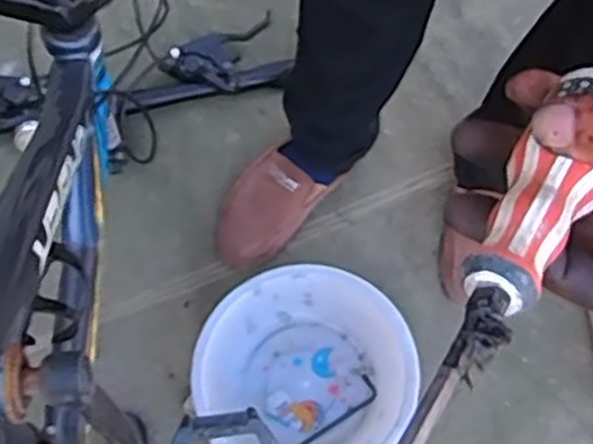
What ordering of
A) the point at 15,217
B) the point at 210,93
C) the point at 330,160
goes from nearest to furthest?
the point at 15,217
the point at 330,160
the point at 210,93

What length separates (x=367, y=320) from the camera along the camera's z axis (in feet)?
3.144

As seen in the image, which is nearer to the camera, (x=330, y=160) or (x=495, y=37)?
(x=330, y=160)

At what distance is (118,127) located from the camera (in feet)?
3.408

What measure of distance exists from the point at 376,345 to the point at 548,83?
677mm

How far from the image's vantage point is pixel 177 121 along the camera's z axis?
1086mm

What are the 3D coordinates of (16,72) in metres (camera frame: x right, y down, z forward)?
(-0.371, -0.199, 1.134)

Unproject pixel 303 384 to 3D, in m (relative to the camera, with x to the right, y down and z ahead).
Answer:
(0.009, 0.195, 0.993)

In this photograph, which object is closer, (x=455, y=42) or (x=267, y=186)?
(x=267, y=186)

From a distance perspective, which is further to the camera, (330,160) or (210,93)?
(210,93)

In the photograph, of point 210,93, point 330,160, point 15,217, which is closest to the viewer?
point 15,217

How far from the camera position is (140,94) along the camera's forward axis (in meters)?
1.062

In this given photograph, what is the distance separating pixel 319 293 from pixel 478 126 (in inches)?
26.71

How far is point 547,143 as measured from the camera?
270mm

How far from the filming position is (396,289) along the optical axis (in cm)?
104.8

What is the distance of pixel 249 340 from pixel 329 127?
0.277 m

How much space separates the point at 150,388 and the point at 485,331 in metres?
0.793

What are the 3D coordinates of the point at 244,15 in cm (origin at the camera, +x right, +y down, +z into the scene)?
(-6.9, -28.1, 114.0)

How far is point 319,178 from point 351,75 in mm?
179

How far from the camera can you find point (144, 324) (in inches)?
39.94

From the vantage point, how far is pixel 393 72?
0.890 m

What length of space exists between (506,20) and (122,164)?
0.568 metres

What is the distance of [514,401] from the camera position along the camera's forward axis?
996 millimetres
